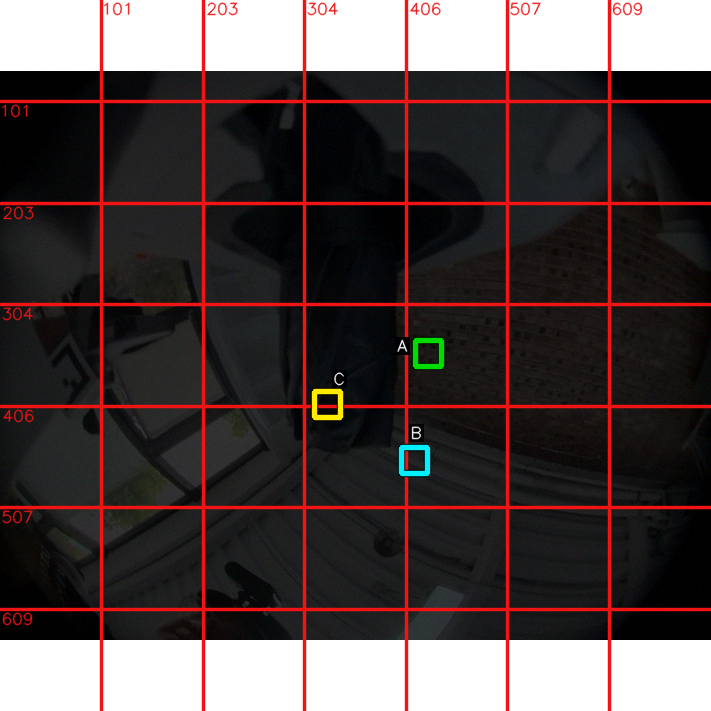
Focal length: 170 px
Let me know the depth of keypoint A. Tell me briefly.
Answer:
1.20 metres from the camera.
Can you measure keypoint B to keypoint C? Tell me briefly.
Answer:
It comes to 1.44 metres.
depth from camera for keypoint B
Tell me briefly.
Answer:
The depth is 1.16 metres.
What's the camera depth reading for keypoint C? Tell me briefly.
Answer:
Somewhere near 0.08 metres.
